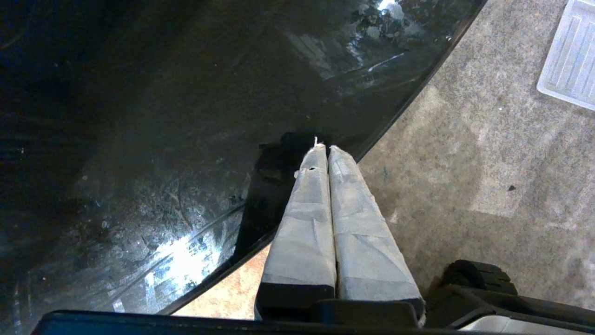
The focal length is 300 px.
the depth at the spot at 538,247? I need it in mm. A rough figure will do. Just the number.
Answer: 592
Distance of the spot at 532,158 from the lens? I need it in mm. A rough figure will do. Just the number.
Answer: 580
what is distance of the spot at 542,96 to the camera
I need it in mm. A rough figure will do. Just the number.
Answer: 572
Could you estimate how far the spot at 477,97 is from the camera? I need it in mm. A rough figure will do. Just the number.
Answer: 571
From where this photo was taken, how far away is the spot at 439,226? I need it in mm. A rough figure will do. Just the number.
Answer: 587
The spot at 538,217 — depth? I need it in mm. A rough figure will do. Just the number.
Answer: 588
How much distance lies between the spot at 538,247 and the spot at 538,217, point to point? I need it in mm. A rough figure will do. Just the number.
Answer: 60
